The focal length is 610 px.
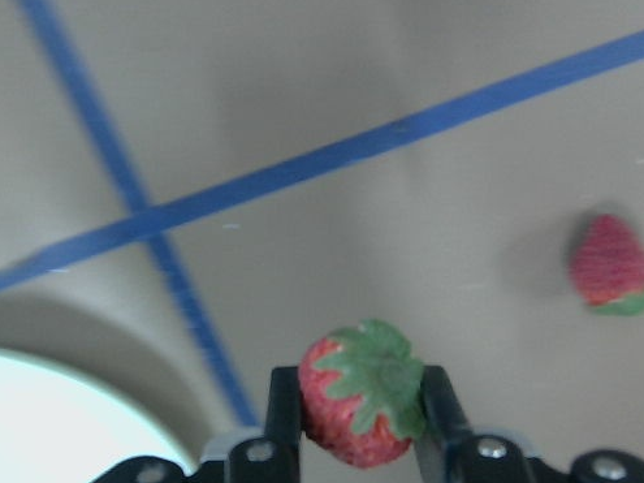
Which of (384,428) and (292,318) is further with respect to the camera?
(292,318)

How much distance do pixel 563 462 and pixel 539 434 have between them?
0.03m

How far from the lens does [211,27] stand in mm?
199

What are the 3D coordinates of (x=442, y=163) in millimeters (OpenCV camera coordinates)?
(45, -29, 228)

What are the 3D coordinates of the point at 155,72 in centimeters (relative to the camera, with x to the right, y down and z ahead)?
(-5.5, -5.6, 20.2)

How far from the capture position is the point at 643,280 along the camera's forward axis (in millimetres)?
226

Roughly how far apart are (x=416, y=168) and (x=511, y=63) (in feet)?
0.16

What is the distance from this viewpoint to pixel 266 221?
228 millimetres

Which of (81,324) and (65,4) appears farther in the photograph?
(81,324)

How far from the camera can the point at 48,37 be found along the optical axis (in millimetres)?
194

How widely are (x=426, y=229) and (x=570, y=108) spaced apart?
2.71 inches

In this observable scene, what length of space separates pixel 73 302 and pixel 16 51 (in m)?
0.09

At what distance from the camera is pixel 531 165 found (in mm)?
233

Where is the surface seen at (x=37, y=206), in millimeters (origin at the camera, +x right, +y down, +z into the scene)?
(-100, -12, 214)

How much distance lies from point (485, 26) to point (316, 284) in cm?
11.2

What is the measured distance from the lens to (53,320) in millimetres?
231

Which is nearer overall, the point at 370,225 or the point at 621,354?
the point at 370,225

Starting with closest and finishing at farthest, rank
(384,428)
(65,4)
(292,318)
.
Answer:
(384,428) < (65,4) < (292,318)

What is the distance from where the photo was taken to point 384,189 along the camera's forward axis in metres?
0.23

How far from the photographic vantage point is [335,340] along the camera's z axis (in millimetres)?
140

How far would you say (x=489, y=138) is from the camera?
227 mm

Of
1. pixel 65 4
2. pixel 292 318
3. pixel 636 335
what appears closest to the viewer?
pixel 65 4

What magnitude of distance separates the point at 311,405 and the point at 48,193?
0.433 ft
